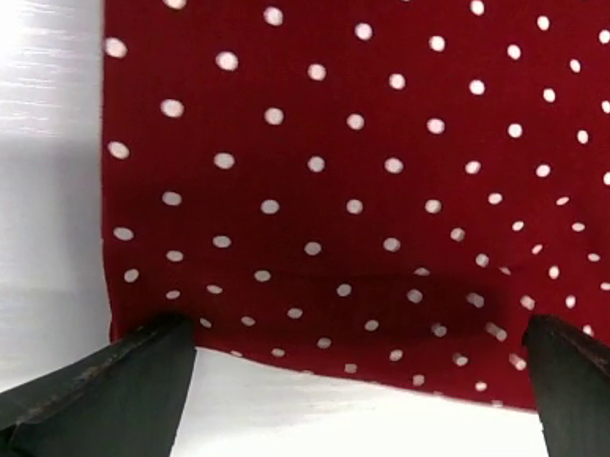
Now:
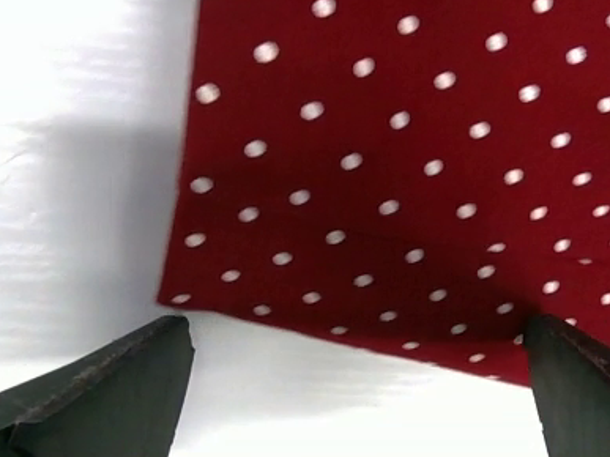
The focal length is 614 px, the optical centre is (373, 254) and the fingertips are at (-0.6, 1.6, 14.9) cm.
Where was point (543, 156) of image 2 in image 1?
[457, 183]
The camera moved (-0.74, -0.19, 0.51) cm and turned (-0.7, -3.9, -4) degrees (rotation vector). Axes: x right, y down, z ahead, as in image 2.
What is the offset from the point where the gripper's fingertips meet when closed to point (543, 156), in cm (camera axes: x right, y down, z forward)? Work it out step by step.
Same point in image 1: (457, 183)
Lens distortion: small
With the camera's turn undone = (457, 183) rotated by (0.7, 3.9, 4) degrees = (505, 182)
Parallax in x = 505 − 543 = -38 px
Pixels from centre = 505 − 373 = 132 px
Depth = (focal length × move right − pixels from centre × move ahead) ÷ parallax = (614 × (-0.74) − 132 × 0.51) ÷ (-38) = (-454.36 − 67.32) ÷ (-38) = -521.68 ÷ (-38) = 13.7 cm
Right of the camera = (x − centre x) × depth ÷ focal length = (543 − 373) × 13.7 ÷ 614 = 3.8 cm
Down from the camera = (y − centre y) × depth ÷ focal length = (156 − 254) × 13.7 ÷ 614 = -2.2 cm
From the fingertips = (right, down, depth) − fingertips = (3.8, -2.2, 13.7) − (-0.6, 1.6, 14.9) = (4.4, -3.8, -1.2) cm
Would the fingertips close on that exact spot? no
